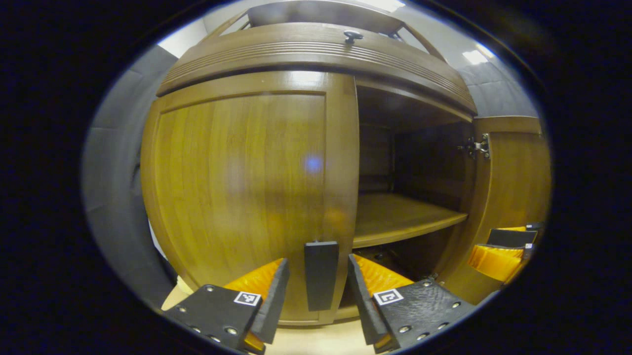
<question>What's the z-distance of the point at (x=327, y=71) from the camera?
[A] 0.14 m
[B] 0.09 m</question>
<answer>A</answer>
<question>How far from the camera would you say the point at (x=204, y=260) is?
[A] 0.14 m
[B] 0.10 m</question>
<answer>A</answer>
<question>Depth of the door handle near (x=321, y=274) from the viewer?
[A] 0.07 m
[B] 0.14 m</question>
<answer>B</answer>
